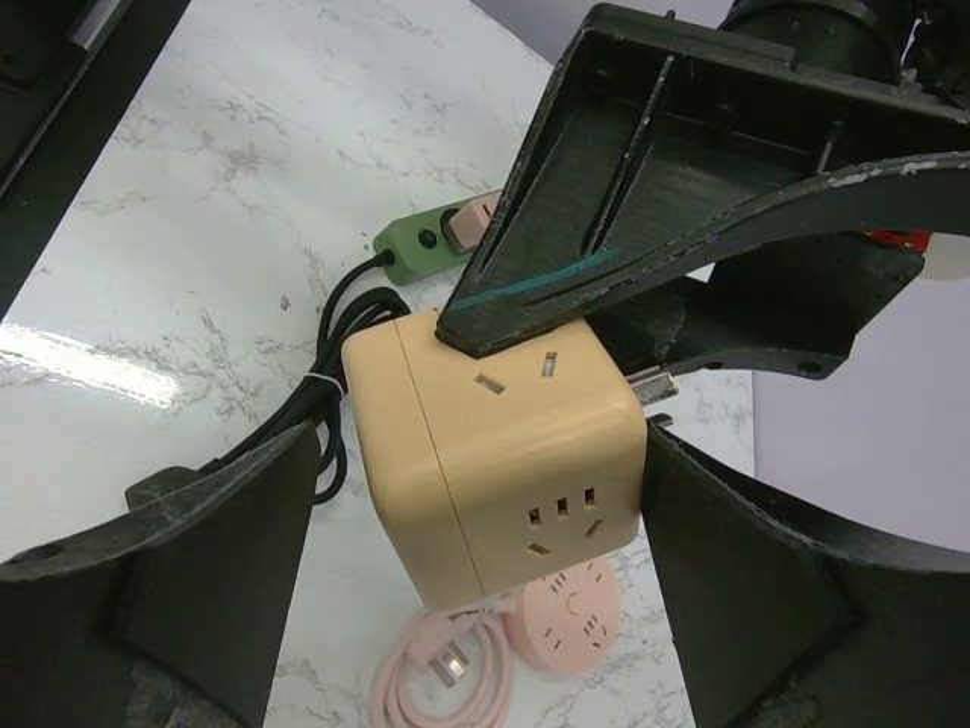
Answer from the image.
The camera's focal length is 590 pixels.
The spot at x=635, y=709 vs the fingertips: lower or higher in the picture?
lower
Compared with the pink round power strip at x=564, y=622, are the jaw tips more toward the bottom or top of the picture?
top
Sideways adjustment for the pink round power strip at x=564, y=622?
right: 6.5 cm
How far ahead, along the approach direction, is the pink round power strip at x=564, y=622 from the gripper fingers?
6.1 cm
